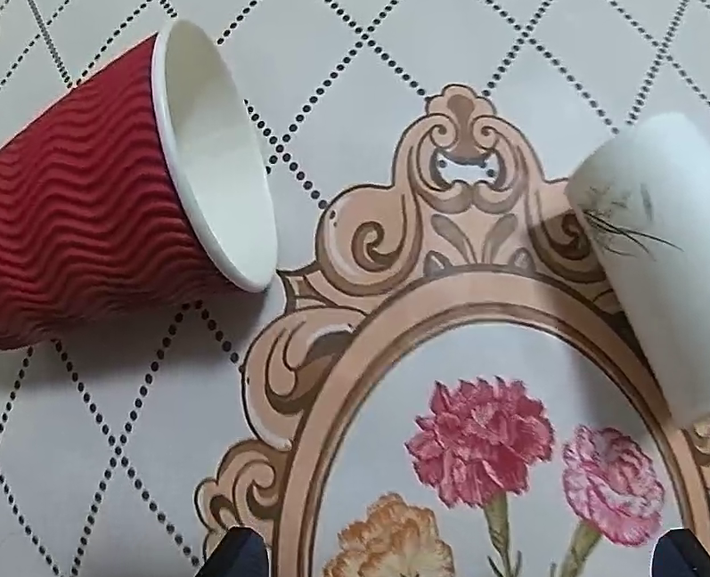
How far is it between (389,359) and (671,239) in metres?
0.097

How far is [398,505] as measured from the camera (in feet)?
0.559

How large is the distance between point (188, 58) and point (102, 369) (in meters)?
0.111

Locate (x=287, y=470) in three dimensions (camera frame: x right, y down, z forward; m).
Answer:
(-0.024, 0.059, 0.176)

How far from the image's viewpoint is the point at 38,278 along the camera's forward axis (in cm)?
13.6

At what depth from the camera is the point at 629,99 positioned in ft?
0.665

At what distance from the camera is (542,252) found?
188 mm

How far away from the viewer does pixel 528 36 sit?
21.2 centimetres

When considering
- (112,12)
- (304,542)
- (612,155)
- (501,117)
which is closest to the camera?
(612,155)

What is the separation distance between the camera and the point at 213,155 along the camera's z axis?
0.183m

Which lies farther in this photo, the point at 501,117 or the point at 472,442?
the point at 501,117

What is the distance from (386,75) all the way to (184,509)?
178mm

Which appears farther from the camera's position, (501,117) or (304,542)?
(501,117)

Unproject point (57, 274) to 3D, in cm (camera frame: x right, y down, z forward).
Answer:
(-8.1, -0.7, 13.4)

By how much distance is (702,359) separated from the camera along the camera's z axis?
0.127m

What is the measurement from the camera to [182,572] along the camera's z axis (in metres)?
0.169

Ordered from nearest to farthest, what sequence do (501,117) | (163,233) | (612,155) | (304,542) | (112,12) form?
1. (163,233)
2. (612,155)
3. (304,542)
4. (501,117)
5. (112,12)

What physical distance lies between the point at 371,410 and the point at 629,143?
0.118 m

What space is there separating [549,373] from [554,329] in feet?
0.052

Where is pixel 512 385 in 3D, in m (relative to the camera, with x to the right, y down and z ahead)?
(0.053, 0.032, 0.177)

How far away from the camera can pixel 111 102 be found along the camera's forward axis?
0.122m

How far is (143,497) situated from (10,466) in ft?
0.217
